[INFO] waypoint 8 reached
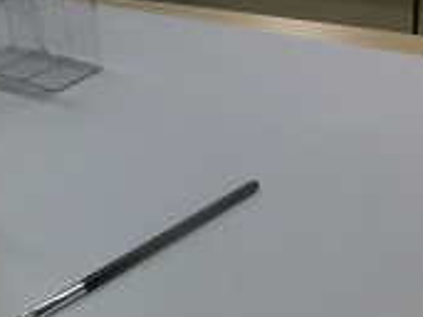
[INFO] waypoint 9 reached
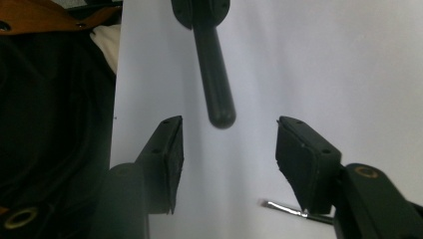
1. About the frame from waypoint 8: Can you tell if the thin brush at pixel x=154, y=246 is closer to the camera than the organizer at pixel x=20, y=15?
Yes.
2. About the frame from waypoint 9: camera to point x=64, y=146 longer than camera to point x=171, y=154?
Yes.
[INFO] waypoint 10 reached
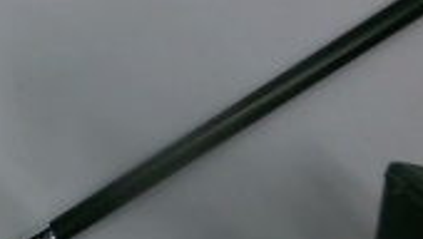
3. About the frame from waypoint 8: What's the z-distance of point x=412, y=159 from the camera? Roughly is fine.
32 centimeters from the camera.
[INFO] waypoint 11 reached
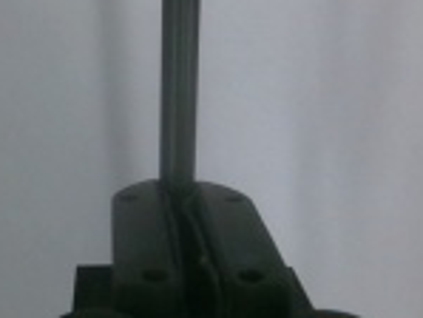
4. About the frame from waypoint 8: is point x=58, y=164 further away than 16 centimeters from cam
Yes.
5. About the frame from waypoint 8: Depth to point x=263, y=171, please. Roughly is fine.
Around 31 centimeters.
